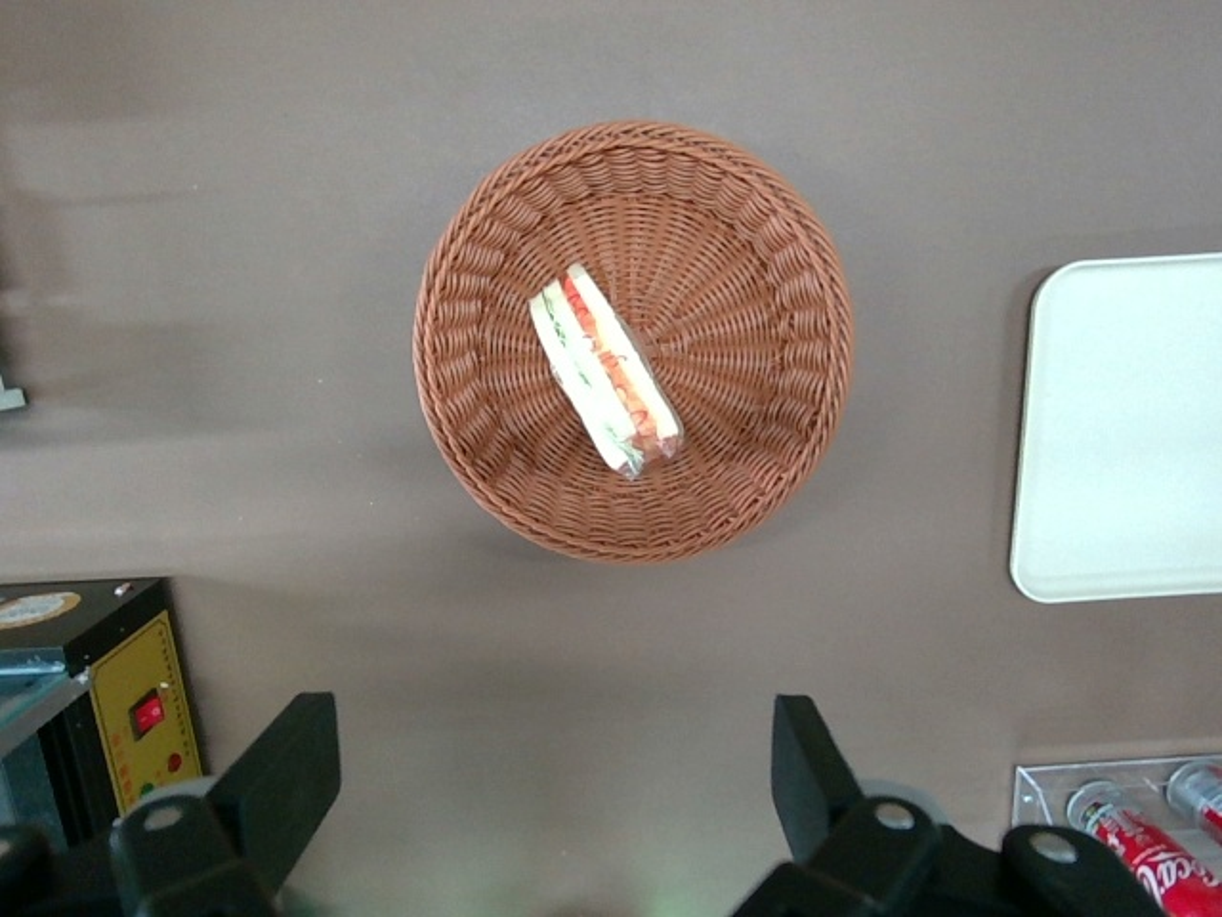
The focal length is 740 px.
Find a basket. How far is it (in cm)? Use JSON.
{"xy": [764, 213], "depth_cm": 48.7}
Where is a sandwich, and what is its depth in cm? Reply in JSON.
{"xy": [606, 373], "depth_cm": 45.7}
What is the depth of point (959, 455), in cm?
57.2
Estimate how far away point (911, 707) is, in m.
0.63
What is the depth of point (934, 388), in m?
0.56
